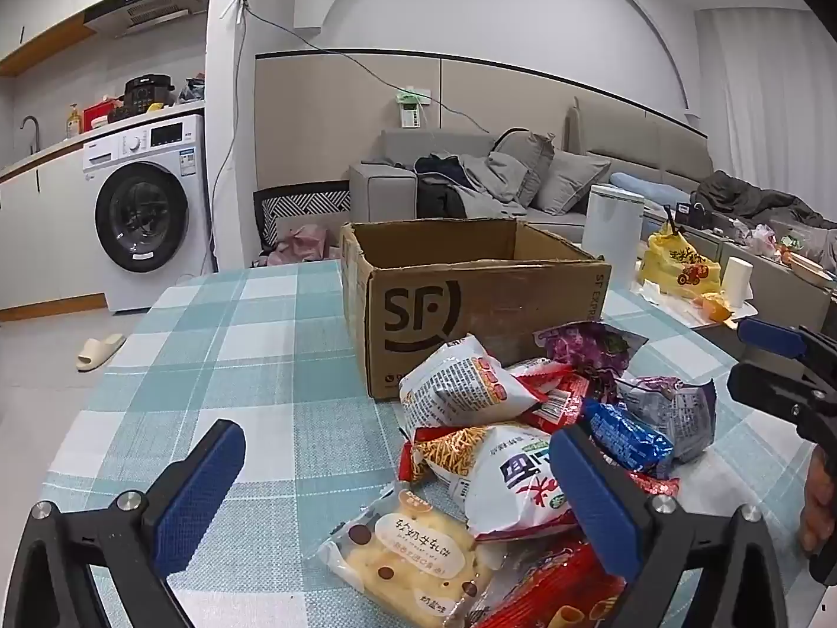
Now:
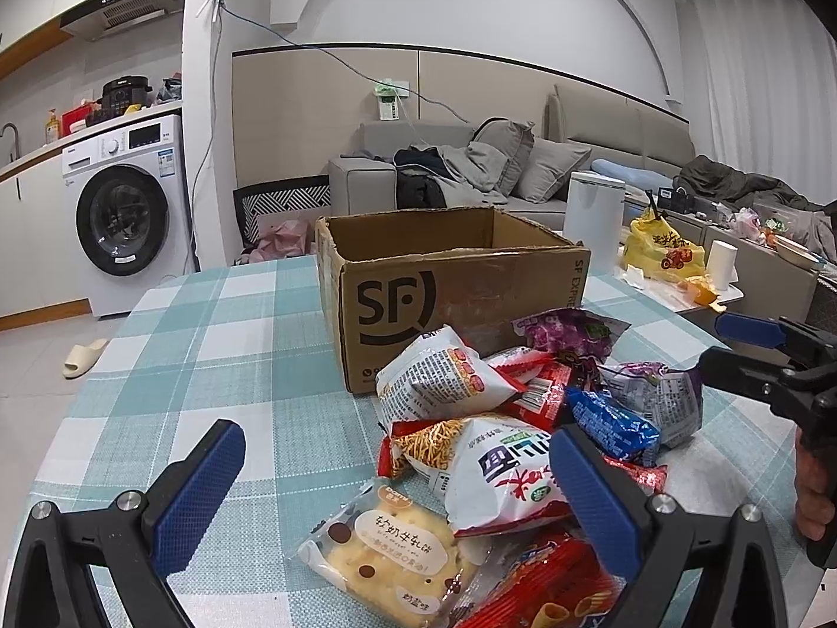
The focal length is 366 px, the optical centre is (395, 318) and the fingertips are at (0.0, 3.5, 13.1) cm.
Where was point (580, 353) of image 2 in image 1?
[599, 366]
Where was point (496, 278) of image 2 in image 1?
[519, 290]
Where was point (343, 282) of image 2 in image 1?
[371, 289]
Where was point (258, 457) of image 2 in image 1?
[278, 458]
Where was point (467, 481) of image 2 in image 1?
[487, 488]
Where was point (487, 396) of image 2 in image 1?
[509, 404]
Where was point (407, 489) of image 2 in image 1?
[426, 493]
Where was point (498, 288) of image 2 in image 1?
[521, 299]
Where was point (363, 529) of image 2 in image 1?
[383, 531]
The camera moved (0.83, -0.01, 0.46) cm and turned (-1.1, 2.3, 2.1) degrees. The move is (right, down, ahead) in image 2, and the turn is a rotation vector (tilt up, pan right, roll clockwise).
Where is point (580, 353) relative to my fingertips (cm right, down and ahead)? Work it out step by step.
Match in image 1: (599, 366)
Lens distortion: too large to triangulate
Estimated depth ≈ 28.8 cm
Right of the camera ≈ 16.1 cm
Down from the camera ≈ 3.0 cm
Offset = (right, down, depth) − fingertips = (16.1, 3.0, 28.8) − (0.0, 3.5, 13.1) = (16.1, -0.5, 15.7) cm
Between the fingers? no
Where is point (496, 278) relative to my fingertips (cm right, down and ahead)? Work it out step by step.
Match in image 1: (519, 290)
Lens distortion: small
Corrected for the turn = (519, 290) rotated by (1.1, -2.3, -2.1) degrees = (502, 279)
Disparity in x = 502 − 496 = 6 px, too small to triangulate
Estimated depth ≈ 30.0 cm
Right of the camera ≈ 8.6 cm
Down from the camera ≈ -3.4 cm
Offset = (right, down, depth) − fingertips = (8.6, -3.4, 30.0) − (0.0, 3.5, 13.1) = (8.6, -6.9, 16.9) cm
Between the fingers? no
